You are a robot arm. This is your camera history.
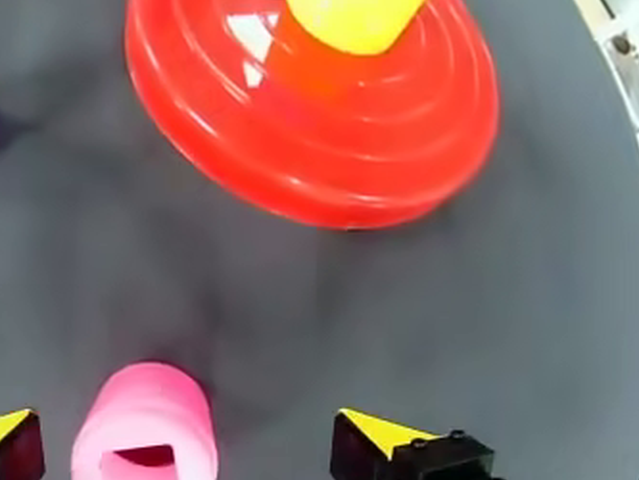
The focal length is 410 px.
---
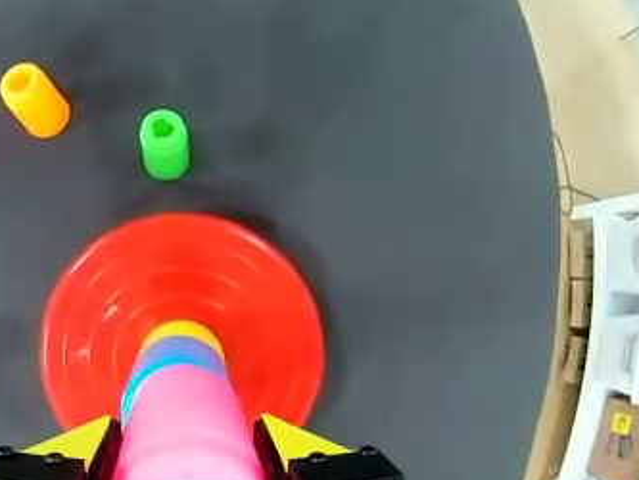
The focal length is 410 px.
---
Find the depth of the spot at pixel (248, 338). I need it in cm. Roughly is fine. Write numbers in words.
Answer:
twenty-two centimetres
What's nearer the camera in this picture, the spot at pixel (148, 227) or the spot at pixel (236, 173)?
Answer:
the spot at pixel (148, 227)
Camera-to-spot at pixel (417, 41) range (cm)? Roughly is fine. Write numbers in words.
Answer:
thirty-one centimetres
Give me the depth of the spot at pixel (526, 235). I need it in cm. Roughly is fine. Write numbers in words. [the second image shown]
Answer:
thirty-three centimetres
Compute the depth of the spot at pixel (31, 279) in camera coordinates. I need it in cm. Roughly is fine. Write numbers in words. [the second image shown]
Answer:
twenty centimetres
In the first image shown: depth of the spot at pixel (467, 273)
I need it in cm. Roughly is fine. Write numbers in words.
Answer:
eighteen centimetres
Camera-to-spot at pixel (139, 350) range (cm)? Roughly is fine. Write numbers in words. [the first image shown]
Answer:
twelve centimetres
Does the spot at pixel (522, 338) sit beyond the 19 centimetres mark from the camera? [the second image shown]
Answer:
yep
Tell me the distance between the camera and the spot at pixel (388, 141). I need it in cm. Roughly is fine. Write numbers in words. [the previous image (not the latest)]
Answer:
fourteen centimetres
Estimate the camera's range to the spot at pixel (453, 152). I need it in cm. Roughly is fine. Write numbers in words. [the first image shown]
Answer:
fifteen centimetres
